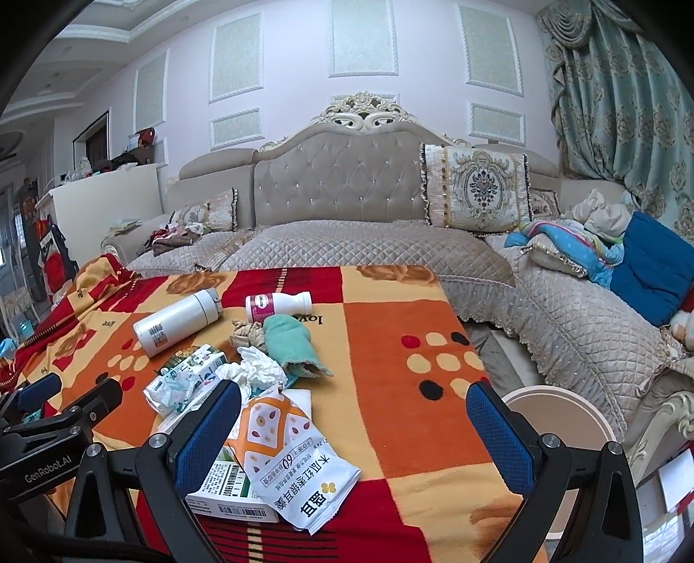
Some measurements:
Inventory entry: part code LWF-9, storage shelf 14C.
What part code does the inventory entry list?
The part code is LWF-9.

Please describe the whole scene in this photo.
A living room has a large tufted, quilted sofa along a wall with framed panels, and a patterned curtain hangs on the right. In front is a surface covered with a red, orange and yellow cloth, holding a bottle, a tumbler, tissues, boxes and a snack bag. Black gripper jaws with blue pads show in the foreground.

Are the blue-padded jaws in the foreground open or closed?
The gripper is open.

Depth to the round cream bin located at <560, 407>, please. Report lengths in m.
about 0.332 meters

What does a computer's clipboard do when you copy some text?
It holds the copied text temporarily so you can paste it somewhere else.

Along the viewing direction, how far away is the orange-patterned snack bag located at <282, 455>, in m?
about 0.177 meters

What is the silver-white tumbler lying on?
The patterned cloth

